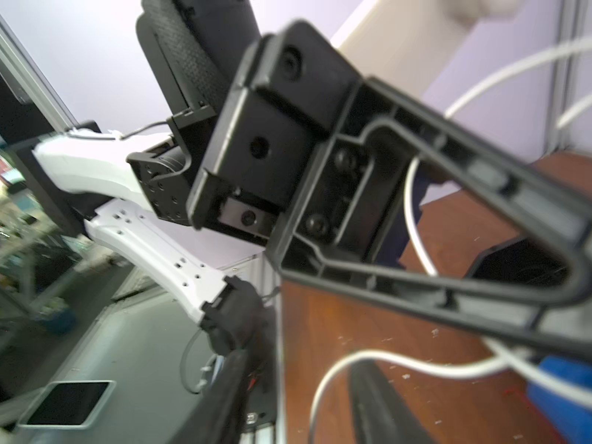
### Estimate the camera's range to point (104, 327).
28.3 inches

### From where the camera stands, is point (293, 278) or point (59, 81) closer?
point (293, 278)

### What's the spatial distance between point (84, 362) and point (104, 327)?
4.4 inches

